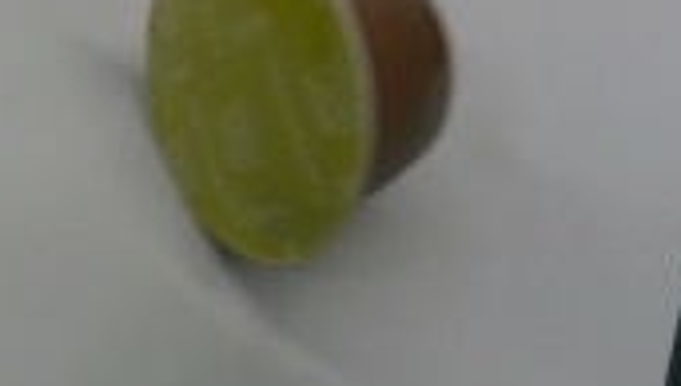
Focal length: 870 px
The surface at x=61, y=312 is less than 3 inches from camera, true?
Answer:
nope
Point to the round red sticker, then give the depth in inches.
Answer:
I don't see a round red sticker.
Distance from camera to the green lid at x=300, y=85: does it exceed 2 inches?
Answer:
yep
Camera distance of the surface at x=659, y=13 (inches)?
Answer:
7.9 inches
